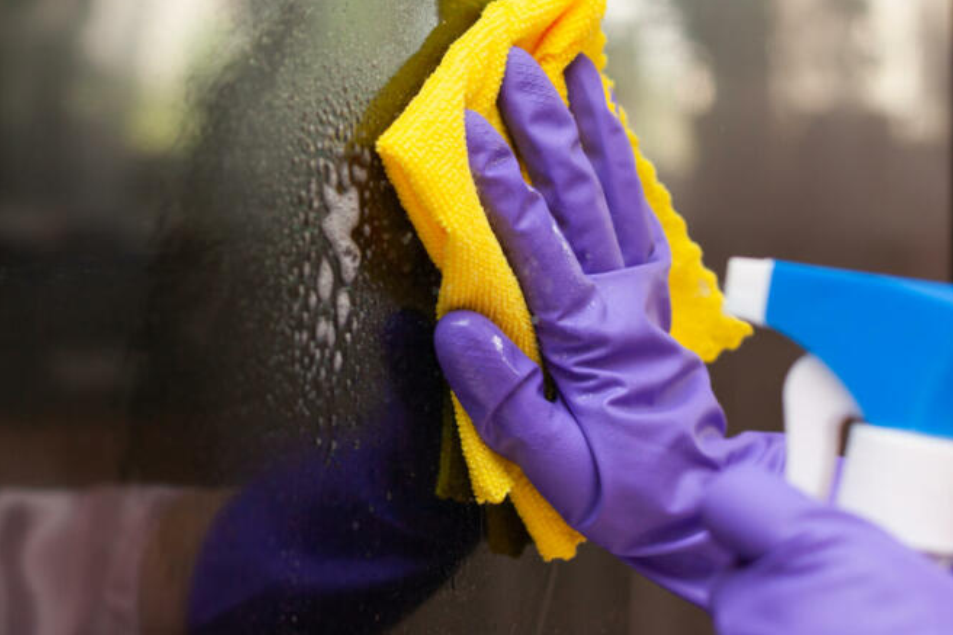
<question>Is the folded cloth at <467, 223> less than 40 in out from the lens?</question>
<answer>Yes</answer>
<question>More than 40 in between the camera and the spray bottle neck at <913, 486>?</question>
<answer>No</answer>
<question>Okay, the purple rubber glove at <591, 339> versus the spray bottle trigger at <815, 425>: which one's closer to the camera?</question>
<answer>The spray bottle trigger</answer>
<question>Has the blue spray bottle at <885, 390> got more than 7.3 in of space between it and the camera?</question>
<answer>Yes</answer>
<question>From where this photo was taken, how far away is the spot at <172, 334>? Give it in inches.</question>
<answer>18.4 in</answer>
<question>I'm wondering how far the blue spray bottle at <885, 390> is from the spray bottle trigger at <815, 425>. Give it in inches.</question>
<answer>1.2 in</answer>
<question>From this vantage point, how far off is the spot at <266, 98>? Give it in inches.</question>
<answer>20.0 in</answer>
